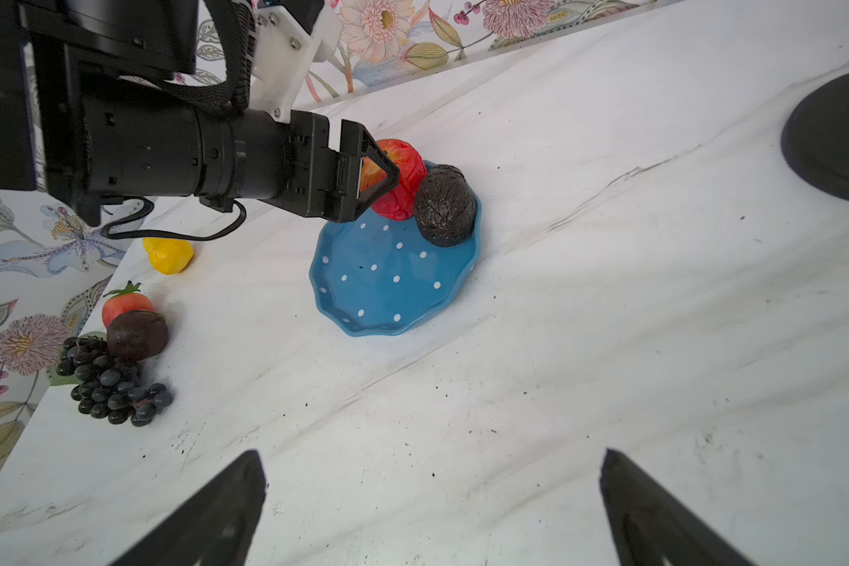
### fingertips—the blue polka-dot fruit bowl @ <392, 274> distance in millimetres?
About 268 mm

